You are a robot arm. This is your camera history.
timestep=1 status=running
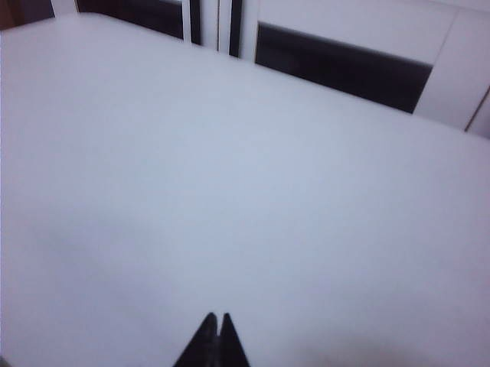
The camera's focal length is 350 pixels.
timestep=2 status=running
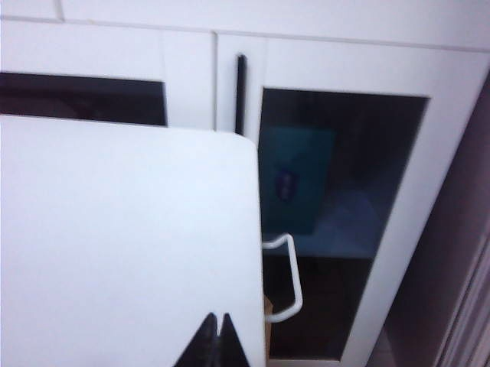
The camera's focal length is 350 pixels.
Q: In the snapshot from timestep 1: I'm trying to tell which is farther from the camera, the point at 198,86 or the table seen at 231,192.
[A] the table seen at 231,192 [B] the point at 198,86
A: [B] the point at 198,86
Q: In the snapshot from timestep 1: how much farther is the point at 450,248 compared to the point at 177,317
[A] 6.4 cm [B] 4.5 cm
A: [A] 6.4 cm
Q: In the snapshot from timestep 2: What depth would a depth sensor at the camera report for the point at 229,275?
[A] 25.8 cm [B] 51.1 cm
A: [A] 25.8 cm
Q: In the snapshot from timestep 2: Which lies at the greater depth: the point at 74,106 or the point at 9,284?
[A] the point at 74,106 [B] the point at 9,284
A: [A] the point at 74,106
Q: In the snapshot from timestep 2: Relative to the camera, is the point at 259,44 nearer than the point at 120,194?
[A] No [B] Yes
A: [A] No
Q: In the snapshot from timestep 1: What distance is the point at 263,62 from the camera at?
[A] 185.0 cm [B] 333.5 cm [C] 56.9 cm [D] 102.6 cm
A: [C] 56.9 cm
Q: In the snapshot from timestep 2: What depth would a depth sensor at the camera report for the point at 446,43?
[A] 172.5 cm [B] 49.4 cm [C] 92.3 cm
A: [B] 49.4 cm
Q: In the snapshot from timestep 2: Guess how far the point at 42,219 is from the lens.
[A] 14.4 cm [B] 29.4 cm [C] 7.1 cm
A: [B] 29.4 cm
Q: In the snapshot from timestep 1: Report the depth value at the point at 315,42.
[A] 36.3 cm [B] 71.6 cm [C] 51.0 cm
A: [C] 51.0 cm
